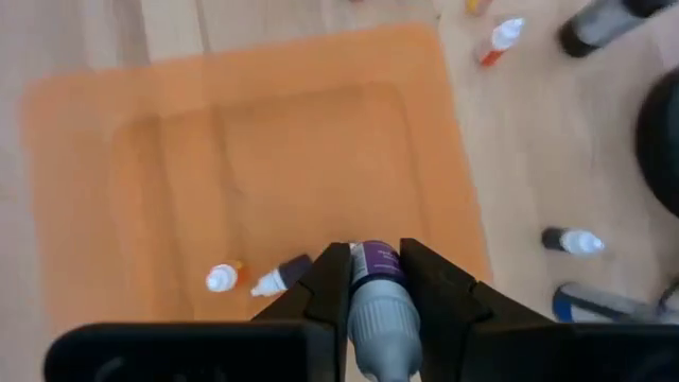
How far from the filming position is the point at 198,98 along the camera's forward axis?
0.27 m

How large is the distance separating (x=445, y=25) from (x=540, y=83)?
0.09 metres

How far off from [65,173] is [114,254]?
7.1 centimetres

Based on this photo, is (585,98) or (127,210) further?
(585,98)

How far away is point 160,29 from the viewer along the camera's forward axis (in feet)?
0.88

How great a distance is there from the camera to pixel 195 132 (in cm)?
26.4

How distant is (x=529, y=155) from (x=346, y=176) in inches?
6.06

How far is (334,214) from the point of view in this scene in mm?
268

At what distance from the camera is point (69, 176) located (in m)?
0.26

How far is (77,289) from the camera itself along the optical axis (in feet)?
0.82

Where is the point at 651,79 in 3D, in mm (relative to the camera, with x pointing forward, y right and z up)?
(296, 271, 98)

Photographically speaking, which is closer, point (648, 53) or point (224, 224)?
point (224, 224)

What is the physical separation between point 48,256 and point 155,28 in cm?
19.0

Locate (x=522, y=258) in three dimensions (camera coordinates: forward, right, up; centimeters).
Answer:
(27.7, 14.8, -5.3)

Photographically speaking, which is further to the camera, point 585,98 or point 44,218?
point 585,98

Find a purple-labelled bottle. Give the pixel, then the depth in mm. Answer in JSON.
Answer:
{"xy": [373, 265], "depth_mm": 90}

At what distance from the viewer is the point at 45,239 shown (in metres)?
0.25

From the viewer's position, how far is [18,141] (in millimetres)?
255
